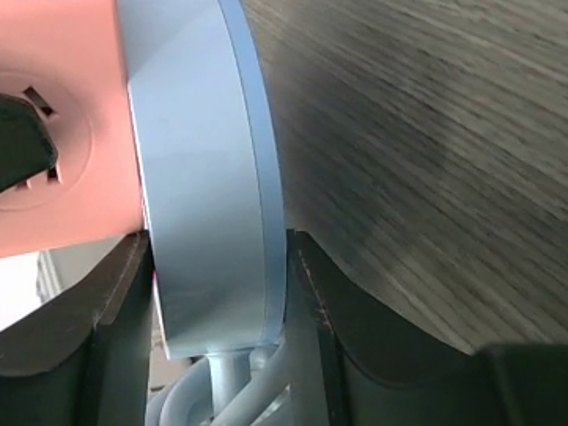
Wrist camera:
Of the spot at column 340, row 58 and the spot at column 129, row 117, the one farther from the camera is the spot at column 340, row 58.
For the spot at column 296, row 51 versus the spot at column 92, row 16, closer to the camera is the spot at column 92, row 16.
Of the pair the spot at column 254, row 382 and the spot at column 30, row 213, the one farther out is the spot at column 254, row 382.
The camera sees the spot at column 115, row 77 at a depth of four inches.
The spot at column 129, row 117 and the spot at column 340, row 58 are three inches apart.
